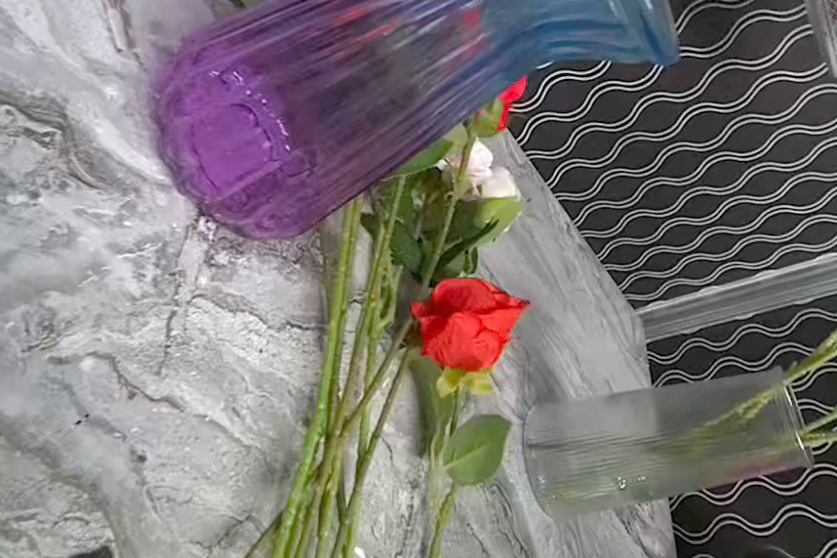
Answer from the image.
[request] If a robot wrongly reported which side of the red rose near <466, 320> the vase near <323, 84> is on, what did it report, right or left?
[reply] right
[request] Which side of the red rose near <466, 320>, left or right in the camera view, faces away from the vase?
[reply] right
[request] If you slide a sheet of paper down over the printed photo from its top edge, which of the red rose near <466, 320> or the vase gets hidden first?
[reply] the vase
